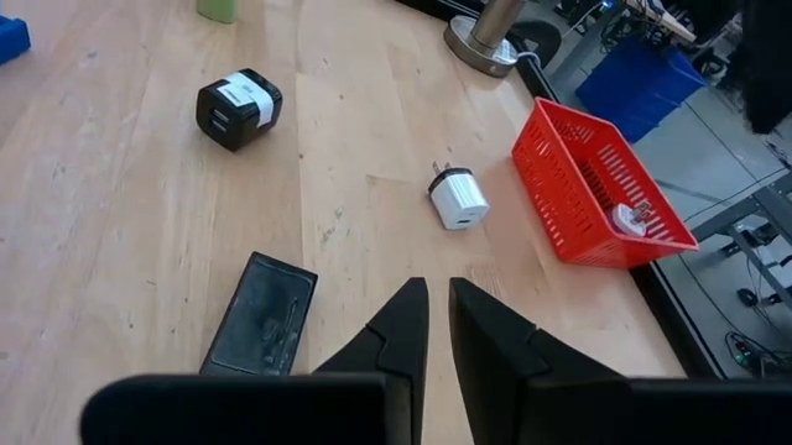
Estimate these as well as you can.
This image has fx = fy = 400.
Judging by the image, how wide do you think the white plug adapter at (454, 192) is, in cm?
Somewhere near 3.4 cm.

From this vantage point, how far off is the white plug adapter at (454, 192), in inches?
Maybe 10.8 in.

